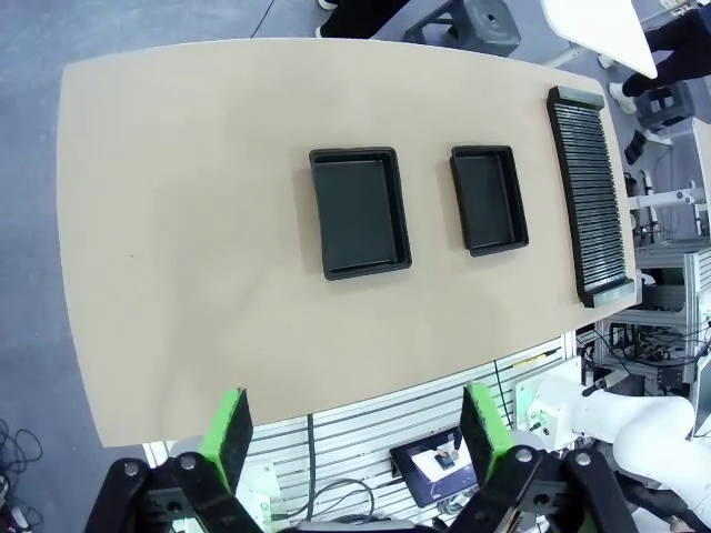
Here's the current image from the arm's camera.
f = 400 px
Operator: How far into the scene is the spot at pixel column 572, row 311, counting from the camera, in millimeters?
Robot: 774 mm
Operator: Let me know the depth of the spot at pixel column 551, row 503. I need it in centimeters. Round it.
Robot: 10 cm
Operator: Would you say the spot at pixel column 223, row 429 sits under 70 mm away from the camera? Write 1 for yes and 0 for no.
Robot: 0
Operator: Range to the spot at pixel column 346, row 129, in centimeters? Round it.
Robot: 60 cm
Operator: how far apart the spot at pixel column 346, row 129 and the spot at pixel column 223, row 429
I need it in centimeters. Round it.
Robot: 55 cm
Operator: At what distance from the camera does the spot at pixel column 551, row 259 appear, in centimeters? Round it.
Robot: 75 cm
